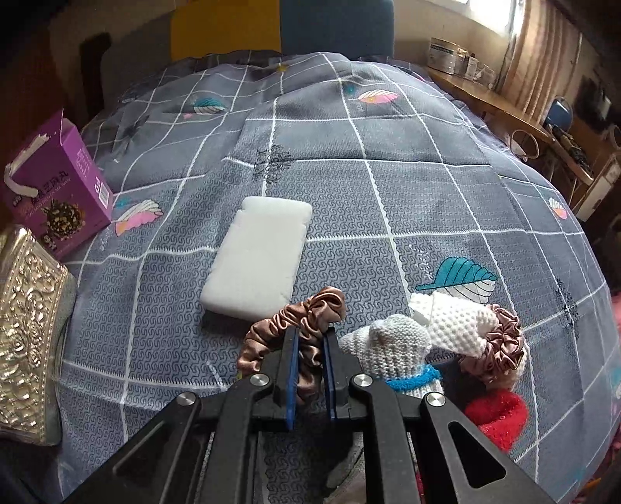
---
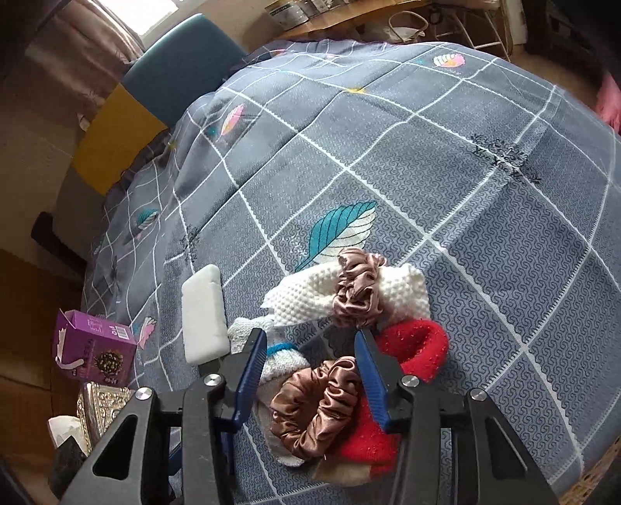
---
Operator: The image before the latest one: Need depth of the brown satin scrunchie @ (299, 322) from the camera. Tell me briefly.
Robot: Maybe 4.3 in.
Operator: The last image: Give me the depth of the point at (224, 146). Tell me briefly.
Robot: Close to 13.2 in.
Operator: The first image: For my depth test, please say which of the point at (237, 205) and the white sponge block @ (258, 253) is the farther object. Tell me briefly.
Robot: The point at (237, 205) is deeper.
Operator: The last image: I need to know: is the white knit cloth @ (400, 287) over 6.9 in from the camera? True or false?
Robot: false
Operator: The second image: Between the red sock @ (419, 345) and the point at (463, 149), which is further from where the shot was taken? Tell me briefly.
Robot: I'd go with the point at (463, 149).
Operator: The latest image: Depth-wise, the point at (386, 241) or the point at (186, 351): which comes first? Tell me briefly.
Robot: The point at (386, 241) is closest.
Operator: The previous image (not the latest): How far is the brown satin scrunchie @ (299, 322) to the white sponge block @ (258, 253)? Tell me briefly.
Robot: It's about 2.6 in.
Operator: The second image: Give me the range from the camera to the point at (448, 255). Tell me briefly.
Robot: It's about 5.5 in away.
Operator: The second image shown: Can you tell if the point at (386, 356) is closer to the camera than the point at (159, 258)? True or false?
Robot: true
